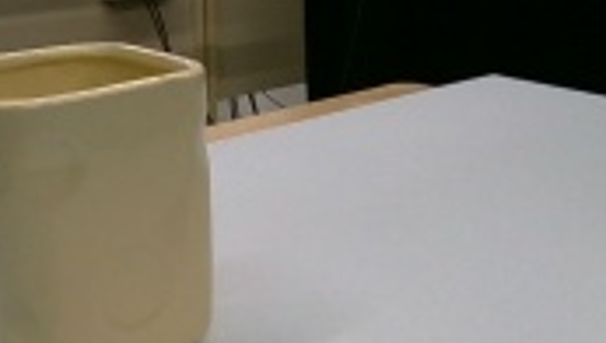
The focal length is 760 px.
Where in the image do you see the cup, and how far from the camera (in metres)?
(71,218), 0.229 metres

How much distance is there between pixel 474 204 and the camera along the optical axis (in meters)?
0.44

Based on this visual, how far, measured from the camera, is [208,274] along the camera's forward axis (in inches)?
10.92

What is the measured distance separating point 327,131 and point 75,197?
1.187 feet

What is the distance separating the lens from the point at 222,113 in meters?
1.93

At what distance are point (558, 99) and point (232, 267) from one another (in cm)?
40.1

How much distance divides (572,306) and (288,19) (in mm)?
1678

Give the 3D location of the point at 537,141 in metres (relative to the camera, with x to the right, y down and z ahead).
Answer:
(0.158, -0.019, 0.555)

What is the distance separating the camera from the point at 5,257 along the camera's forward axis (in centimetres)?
22.9

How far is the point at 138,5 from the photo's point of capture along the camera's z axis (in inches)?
64.48

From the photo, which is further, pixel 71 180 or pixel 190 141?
pixel 190 141

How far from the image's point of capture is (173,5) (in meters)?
1.70

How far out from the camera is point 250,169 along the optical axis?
0.50 m

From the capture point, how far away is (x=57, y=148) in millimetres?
220

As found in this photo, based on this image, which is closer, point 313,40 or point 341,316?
point 341,316

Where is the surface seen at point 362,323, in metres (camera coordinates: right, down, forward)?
(0.023, 0.063, 0.315)

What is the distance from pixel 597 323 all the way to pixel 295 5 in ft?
5.57
